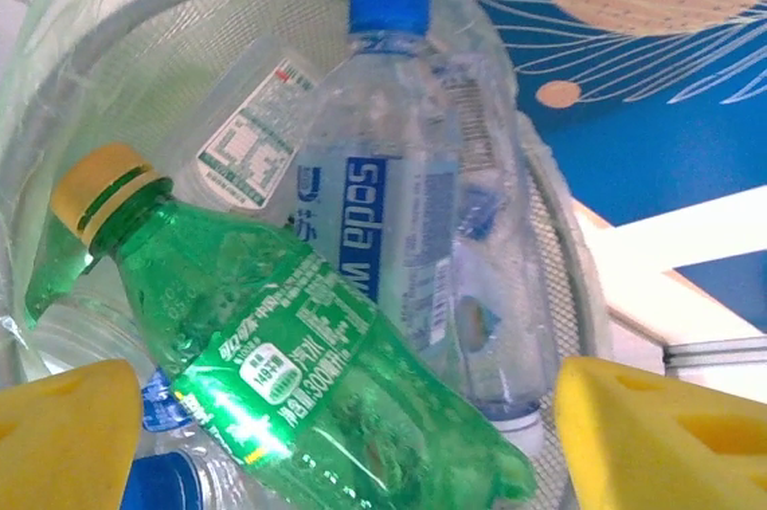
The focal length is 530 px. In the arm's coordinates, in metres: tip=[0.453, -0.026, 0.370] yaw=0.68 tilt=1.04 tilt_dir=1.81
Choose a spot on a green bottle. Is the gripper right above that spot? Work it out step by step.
Green bottle: at (309, 365)
Spot straight below the gripper: (226, 403)
Offset right in the image: about 0.016 m
Offset up in the image: about 0.009 m
Image right, in the arm's axes = (cos(yaw), sin(yaw)) = (cos(0.68), sin(0.68)) = (0.778, 0.629)
Image up, in the arm's axes = (-sin(yaw), cos(yaw)) = (-0.629, 0.778)
Move = offset right * image right + offset up * image up = 0.016 * (0.778, 0.629) + 0.009 * (-0.629, 0.778) = (0.007, 0.017) m
New position = tip + move = (0.453, -0.026) + (0.007, 0.017) = (0.460, -0.009) m
Distance to move = sqrt(0.007^2 + 0.017^2) = 0.018 m
Lined up (within 0.02 m)? 0.018 < 0.02, so yes
